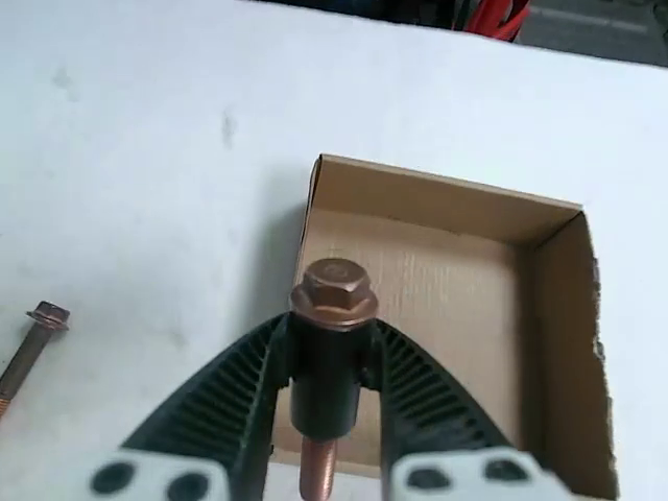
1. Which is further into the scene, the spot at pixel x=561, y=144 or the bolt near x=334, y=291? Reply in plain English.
It would be the spot at pixel x=561, y=144.
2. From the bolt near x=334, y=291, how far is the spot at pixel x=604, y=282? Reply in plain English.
~27 cm
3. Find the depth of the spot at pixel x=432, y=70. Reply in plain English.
It's 38 cm away.
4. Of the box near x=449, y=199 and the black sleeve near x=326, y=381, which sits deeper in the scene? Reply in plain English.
The box is deeper.
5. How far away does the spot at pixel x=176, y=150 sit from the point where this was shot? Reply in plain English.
The depth is 30 cm.
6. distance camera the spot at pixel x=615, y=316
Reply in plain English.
The spot at pixel x=615, y=316 sits about 31 cm away.
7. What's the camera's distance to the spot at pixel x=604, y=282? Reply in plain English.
It's roughly 32 cm from the lens.
